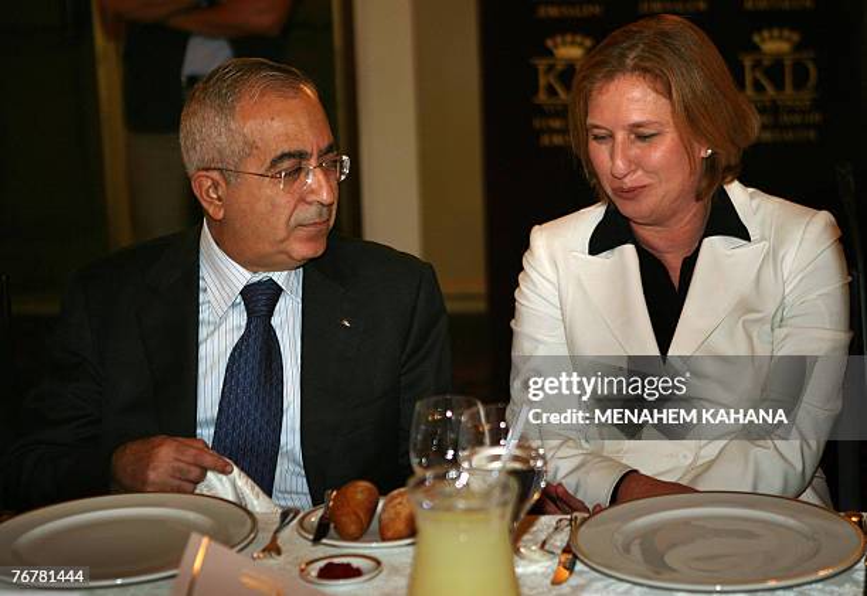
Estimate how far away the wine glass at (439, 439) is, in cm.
129.7
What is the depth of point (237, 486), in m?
1.59
